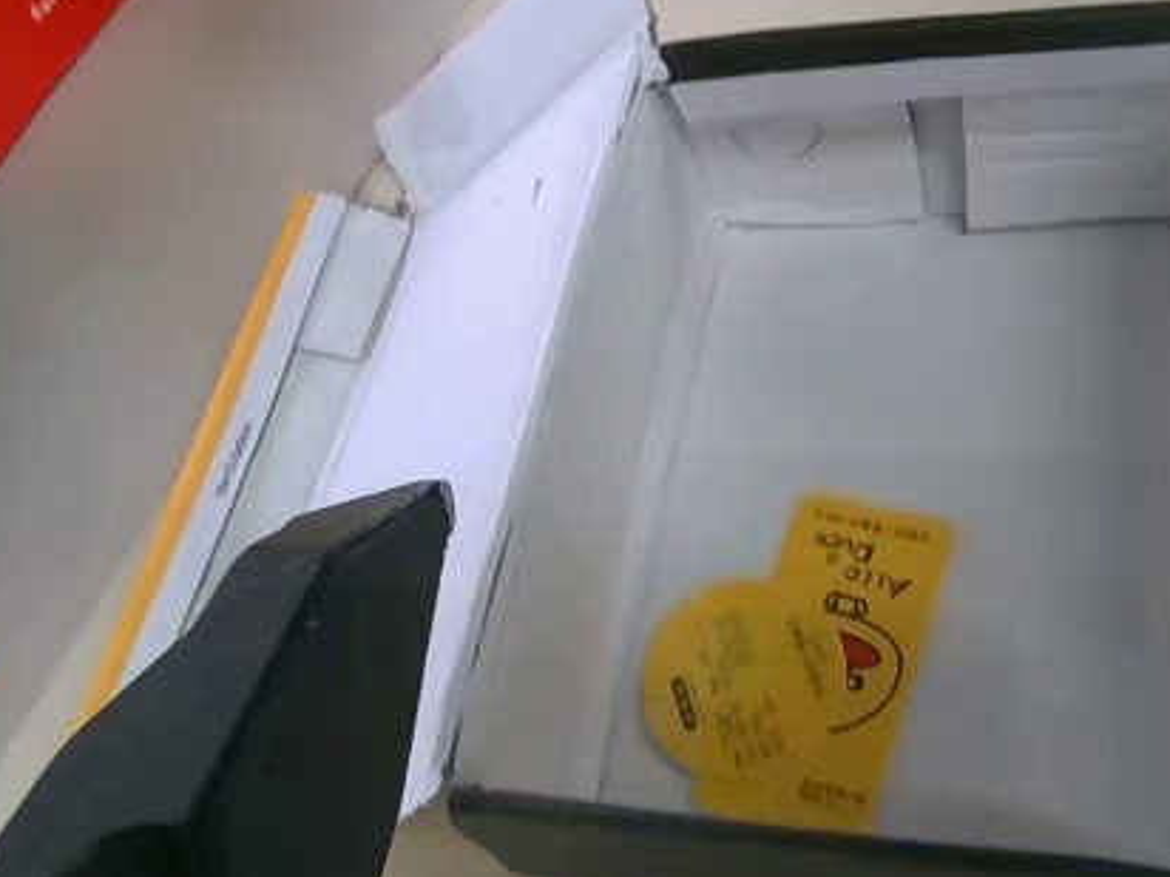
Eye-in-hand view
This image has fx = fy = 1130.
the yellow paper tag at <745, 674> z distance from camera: 24cm
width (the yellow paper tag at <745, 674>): 4cm
